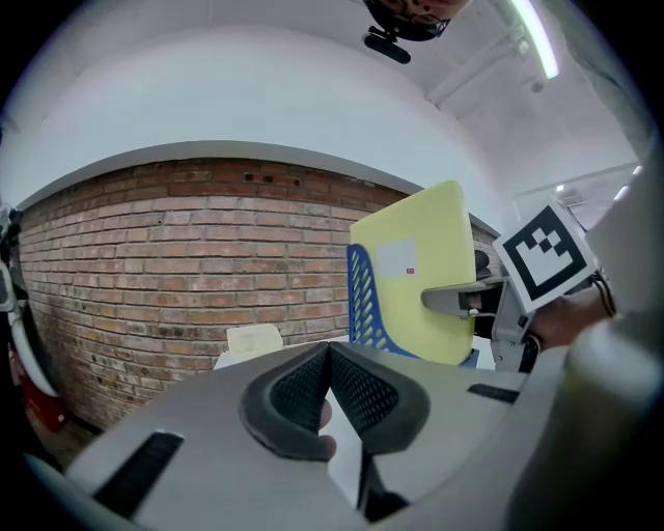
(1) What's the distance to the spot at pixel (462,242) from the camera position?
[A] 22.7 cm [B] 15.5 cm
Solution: B
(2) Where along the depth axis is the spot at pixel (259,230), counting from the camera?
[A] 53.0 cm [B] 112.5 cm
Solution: A
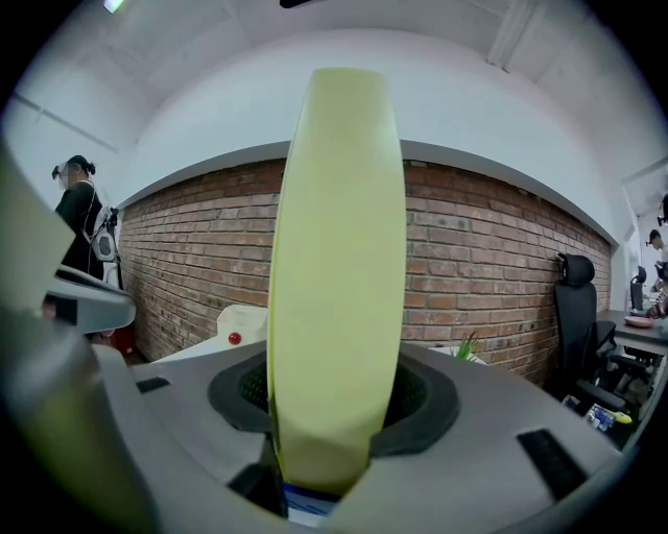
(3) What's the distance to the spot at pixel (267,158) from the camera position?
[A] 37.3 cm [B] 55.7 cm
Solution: B
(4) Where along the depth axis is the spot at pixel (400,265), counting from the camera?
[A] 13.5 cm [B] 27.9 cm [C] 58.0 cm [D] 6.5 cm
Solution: D
